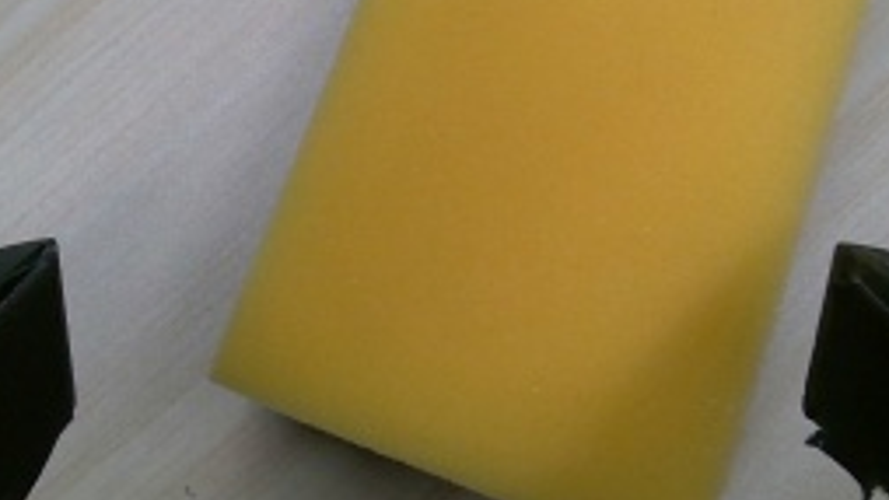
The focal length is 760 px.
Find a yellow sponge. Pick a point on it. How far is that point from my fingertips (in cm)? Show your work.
Where the fingertips would meet: pixel (432, 278), depth ≈ 11.4 cm
Yellow sponge: pixel (519, 274), depth ≈ 10.7 cm
Ahead = object depth − fingertip depth = 10.7 − 11.4 = -0.7 cm
Right of the fingertips ≈ 1.2 cm
Down from the fingertips ≈ -0.1 cm
Distance = √(ahead² + right² + down²) = √((-0.7)² + 1.2² + (-0.1)²) = 1.4 cm
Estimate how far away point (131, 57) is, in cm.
15.3
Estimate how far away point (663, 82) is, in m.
0.11
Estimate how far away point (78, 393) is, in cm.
14.3
